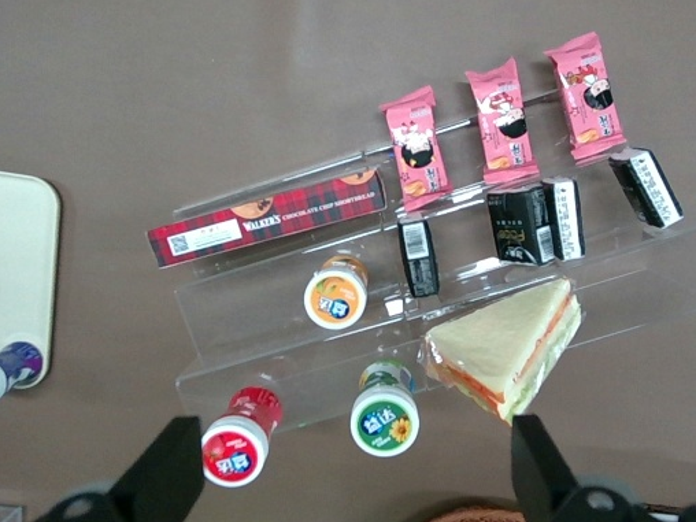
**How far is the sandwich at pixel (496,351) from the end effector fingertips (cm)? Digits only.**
27.6

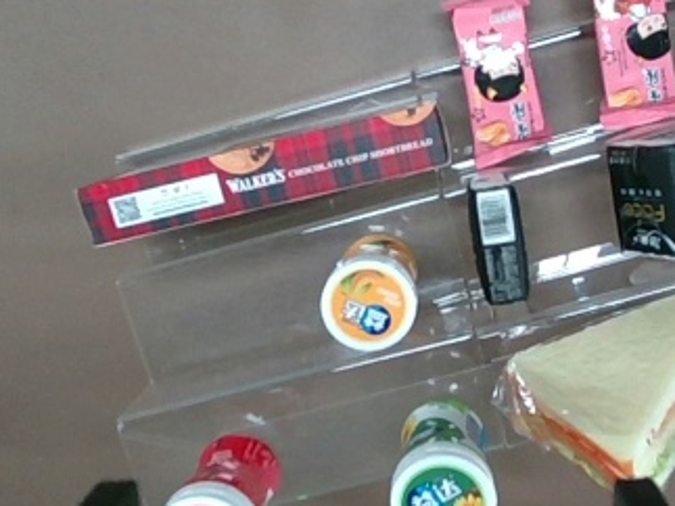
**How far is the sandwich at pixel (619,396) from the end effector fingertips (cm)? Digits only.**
27.4

